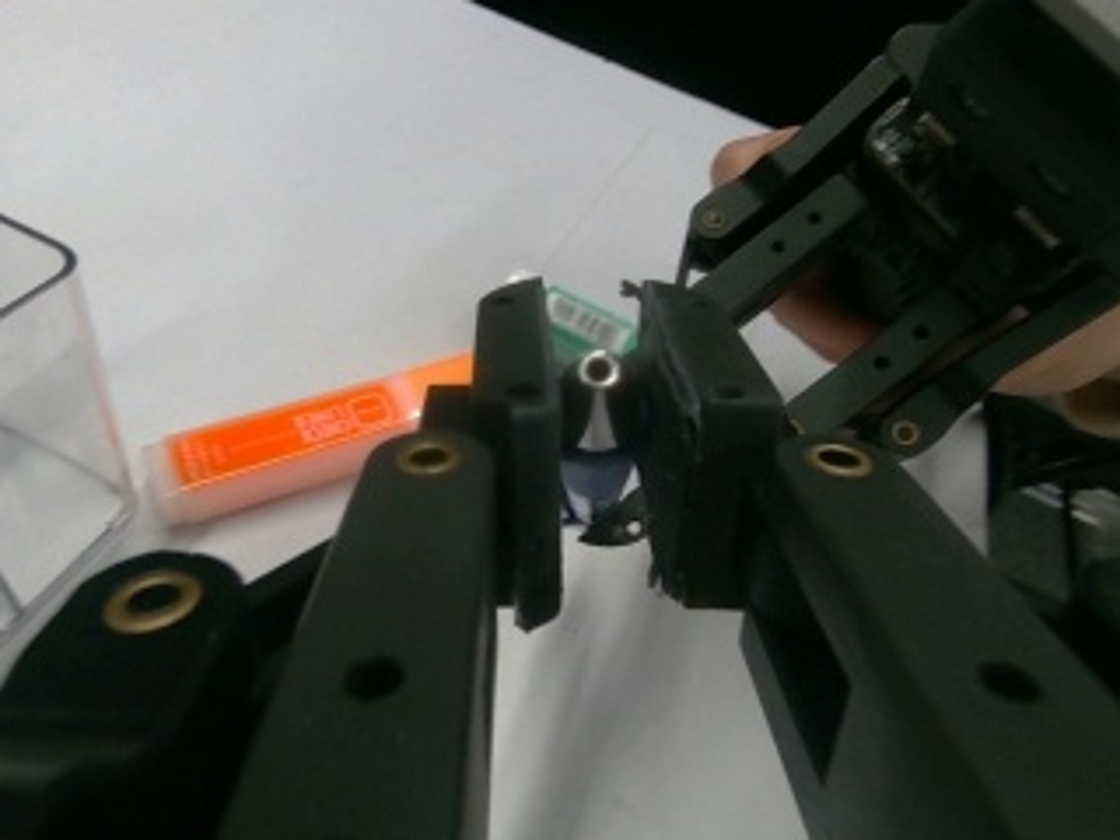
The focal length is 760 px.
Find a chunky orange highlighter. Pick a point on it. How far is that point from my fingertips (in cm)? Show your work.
Where the fingertips would meet: at (572, 387), depth ≈ 10.8 cm
Chunky orange highlighter: at (225, 463), depth ≈ 20.9 cm
Ahead = object depth - fingertip depth = 20.9 - 10.8 = 10.1 cm
Right of the fingertips ≈ -9.1 cm
Down from the fingertips ≈ 1.7 cm
Distance = sqrt(ahead^2 + right^2 + down^2) = sqrt(10.1^2 + (-9.1)^2 + 1.7^2) = 13.7 cm
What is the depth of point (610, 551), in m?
0.240
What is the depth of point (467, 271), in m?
0.313
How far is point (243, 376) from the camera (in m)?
0.251
